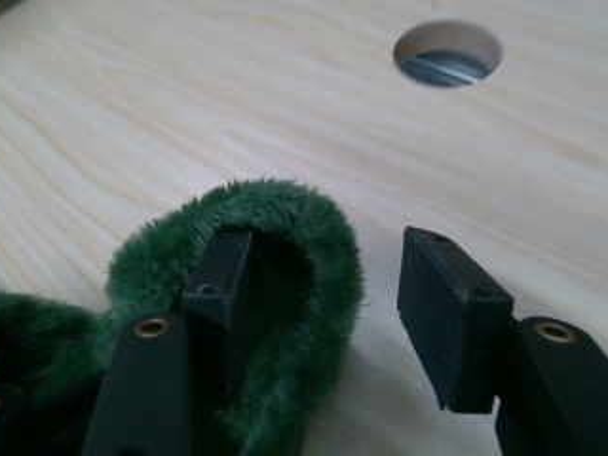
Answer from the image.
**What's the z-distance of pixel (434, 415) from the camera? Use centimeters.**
12.3 centimeters

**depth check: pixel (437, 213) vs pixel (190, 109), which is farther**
pixel (190, 109)

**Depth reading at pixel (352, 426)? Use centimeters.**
12.5 centimeters

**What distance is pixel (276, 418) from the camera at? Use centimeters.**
11.1 centimeters

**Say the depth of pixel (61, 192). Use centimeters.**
18.7 centimeters

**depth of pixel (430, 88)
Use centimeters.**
18.5 centimeters

